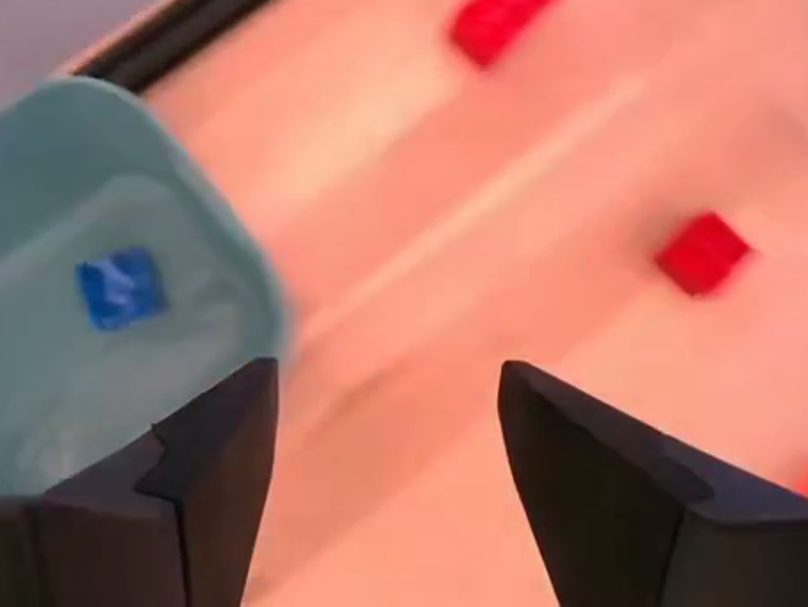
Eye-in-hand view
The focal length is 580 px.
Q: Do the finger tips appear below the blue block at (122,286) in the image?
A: Yes.
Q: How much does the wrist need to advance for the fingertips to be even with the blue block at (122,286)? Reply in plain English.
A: Still 157 millimetres.
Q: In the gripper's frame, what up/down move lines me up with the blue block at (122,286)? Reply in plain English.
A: Move the gripper 34 millimetres down.
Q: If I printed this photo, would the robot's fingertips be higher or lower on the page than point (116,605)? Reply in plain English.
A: The robot's fingertips are higher in the photo.
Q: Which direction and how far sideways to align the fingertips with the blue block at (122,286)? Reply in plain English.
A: My estimate is 110 millimetres to the left.
